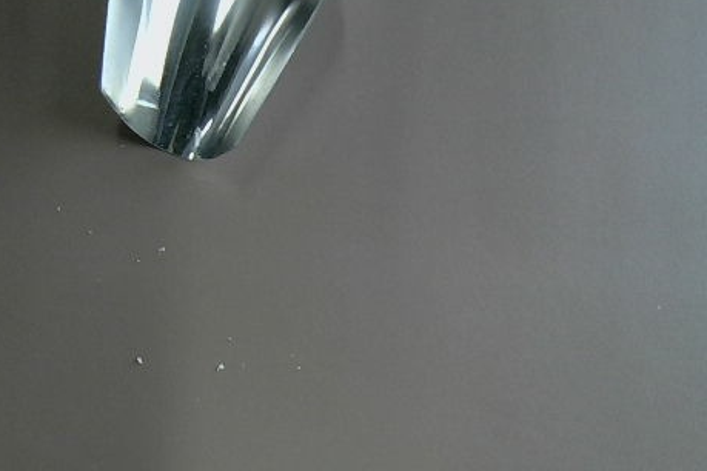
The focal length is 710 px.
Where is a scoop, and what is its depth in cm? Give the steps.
Location: (211, 10)
Edges: (105, 44), (298, 44)
Size in pixels = 298 - 105 = 193 px
True size ≈ 8.7 cm
Depth = focal length · true size / size in pixels = 710 · 8.7 / 193 = 32.0 cm
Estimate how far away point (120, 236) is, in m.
0.346
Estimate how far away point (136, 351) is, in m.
0.347
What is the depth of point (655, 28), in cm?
35.9
